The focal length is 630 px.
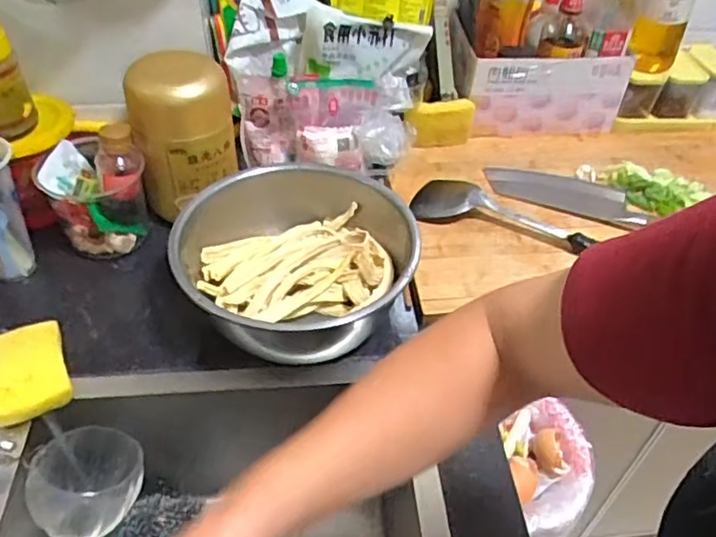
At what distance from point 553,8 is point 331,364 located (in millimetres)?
631

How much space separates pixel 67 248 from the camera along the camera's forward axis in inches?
29.37

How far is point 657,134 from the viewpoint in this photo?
95.7 cm

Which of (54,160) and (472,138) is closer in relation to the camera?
(54,160)

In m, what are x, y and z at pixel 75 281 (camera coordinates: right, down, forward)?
(-0.331, 0.015, 0.754)

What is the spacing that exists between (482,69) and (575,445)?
0.497 meters

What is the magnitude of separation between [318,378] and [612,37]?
0.620 m

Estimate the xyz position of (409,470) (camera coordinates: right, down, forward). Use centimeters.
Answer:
(3.2, 12.3, 38.0)

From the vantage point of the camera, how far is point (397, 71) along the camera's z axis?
808mm

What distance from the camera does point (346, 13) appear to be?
2.480 ft

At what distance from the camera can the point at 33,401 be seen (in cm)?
58.8

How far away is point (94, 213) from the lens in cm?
71.9

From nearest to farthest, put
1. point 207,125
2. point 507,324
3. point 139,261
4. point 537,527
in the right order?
point 507,324 → point 537,527 → point 207,125 → point 139,261

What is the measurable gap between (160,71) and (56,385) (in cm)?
33.1

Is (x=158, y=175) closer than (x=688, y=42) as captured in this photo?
Yes

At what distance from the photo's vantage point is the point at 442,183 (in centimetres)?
84.2

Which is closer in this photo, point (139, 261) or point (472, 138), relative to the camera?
point (139, 261)

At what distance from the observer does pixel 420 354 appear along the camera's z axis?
0.390 meters

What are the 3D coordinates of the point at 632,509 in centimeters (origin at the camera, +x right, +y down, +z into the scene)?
(49.3, 43.3, 110.7)

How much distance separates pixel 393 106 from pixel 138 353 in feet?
1.470

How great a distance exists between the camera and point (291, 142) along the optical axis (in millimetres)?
806

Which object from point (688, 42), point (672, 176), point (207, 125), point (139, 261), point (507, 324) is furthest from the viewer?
point (688, 42)

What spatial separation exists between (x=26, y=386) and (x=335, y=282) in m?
0.309
